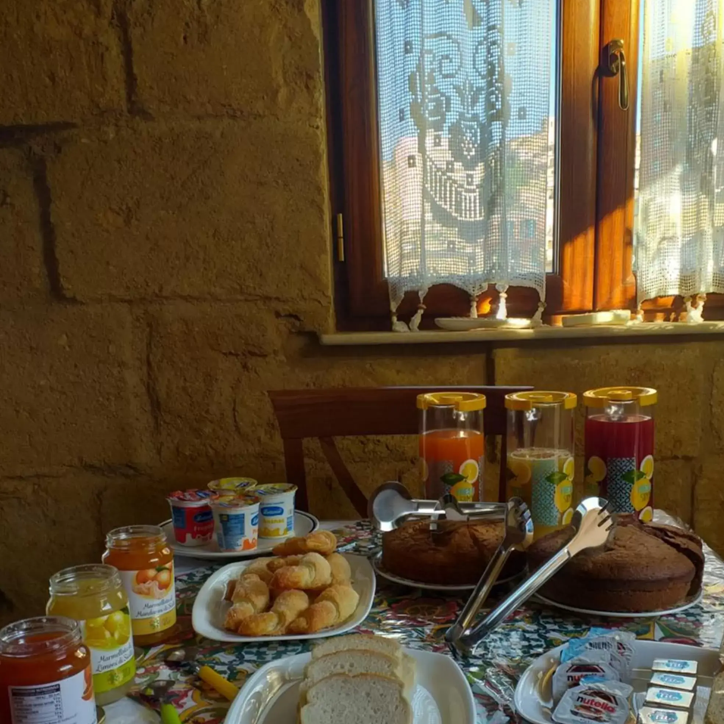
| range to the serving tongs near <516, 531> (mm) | 1418 |
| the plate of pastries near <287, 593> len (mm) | 232 |
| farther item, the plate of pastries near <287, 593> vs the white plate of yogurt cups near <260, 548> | white plate of yogurt cups |
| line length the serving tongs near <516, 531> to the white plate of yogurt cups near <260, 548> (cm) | 42.3 |
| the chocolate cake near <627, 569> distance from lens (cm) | 137.4 |
